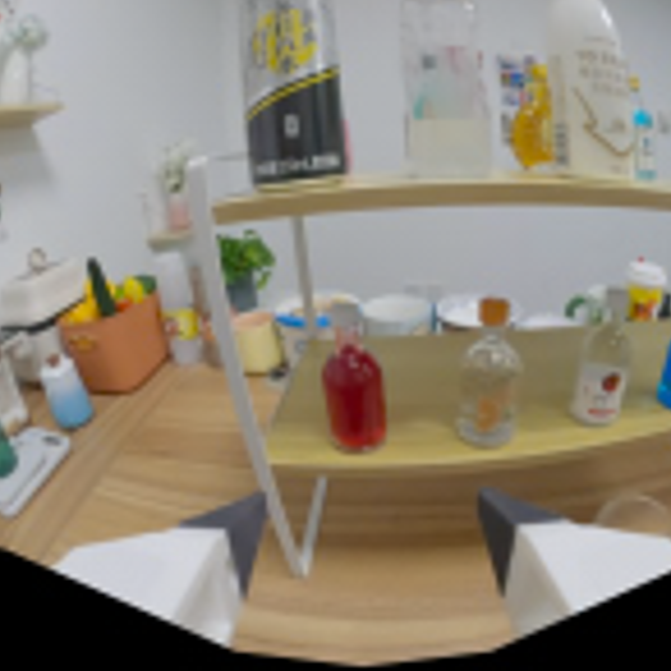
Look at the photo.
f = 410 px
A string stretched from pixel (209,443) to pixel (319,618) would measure 31.0 centimetres.
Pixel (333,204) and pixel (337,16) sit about 204.7 centimetres from each other.
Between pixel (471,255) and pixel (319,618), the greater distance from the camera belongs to pixel (471,255).
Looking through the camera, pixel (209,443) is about 53.4 centimetres away.
